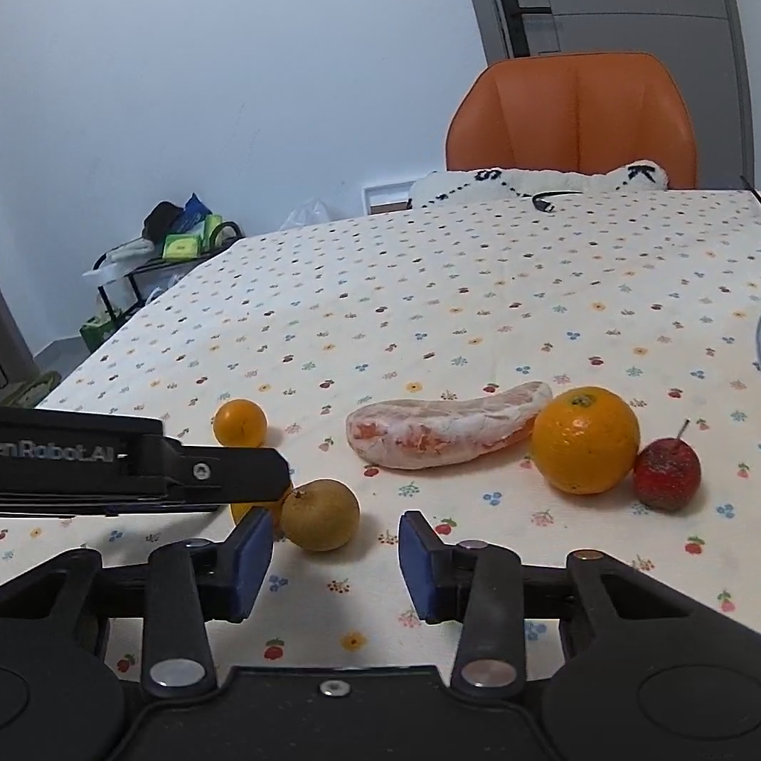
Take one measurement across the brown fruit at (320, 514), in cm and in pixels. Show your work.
Real size ≈ 2.5 cm
Endpoints: (320, 479), (320, 551)
Apparent size = 551 - 479 = 72 px
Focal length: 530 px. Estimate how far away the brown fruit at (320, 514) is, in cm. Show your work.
Distance from the camera = focal length × real size / apparent size = 530 × 2.5 / 72 = 18.4 cm
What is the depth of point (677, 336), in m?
0.240
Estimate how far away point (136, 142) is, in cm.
186.1
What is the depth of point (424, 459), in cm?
20.2
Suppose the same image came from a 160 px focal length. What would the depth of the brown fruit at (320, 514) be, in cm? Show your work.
Distance from the camera = focal length × real size / apparent size = 160 × 2.5 / 72 = 5.6 cm
